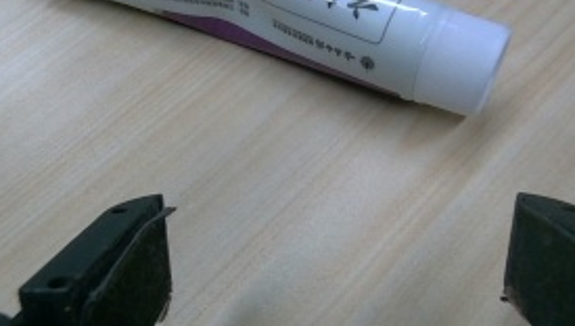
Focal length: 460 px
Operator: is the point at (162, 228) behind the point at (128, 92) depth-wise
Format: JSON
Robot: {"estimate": false}
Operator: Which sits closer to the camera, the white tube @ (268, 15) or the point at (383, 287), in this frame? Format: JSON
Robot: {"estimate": "point at (383, 287)"}
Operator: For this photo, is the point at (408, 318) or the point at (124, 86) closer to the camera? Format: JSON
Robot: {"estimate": "point at (408, 318)"}
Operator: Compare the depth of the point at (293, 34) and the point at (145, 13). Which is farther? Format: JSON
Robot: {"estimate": "point at (145, 13)"}
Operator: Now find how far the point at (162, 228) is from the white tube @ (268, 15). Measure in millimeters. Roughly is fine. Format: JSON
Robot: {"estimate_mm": 87}
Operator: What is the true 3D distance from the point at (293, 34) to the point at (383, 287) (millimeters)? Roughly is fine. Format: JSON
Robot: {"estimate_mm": 83}
